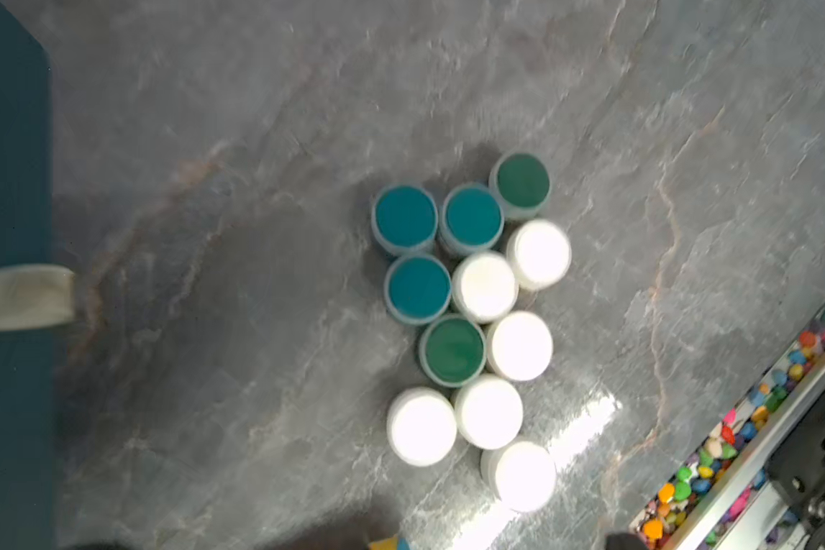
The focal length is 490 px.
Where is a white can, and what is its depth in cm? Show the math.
Position in the image: (518, 469)
Edges: (509, 444), (532, 510)
Size in the image = √((532 - 509)² + (510 - 444)²) = 70 px
Actual size ≈ 3.3 cm
Depth = focal length × actual size / size in the image = 490 × 3.3 / 70 = 23.1 cm
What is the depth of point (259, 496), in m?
0.241
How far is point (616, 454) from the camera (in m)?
0.285
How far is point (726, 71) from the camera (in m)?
0.333
